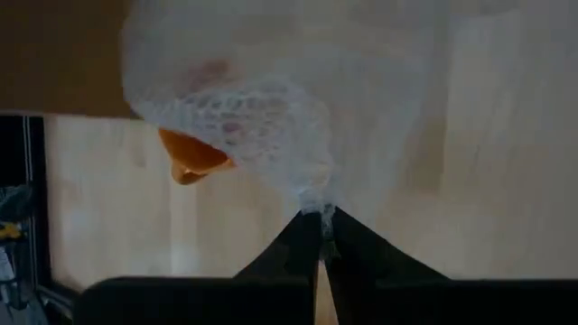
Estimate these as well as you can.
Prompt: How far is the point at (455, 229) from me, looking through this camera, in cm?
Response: 20.8 centimetres

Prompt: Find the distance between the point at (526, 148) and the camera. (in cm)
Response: 19.0 centimetres

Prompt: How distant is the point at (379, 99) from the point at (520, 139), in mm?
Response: 99 millimetres

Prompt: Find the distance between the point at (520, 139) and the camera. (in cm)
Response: 19.2 centimetres

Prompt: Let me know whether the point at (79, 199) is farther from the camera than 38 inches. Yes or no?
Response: No

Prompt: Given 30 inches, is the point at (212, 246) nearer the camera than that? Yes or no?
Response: Yes

